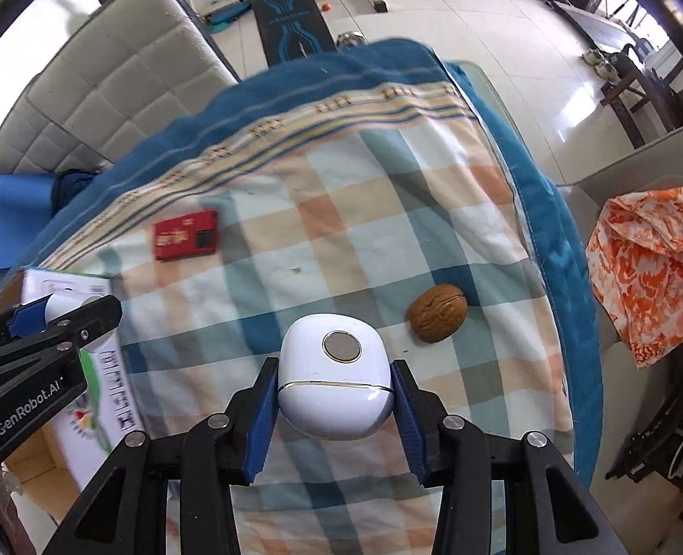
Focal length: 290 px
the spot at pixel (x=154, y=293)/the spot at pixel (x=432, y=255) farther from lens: the spot at pixel (x=154, y=293)
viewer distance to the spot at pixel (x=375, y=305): 0.197 metres
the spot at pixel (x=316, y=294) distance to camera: 0.203 metres
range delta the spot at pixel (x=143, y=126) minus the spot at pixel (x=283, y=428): 0.311 metres
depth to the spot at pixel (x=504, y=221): 0.175 metres
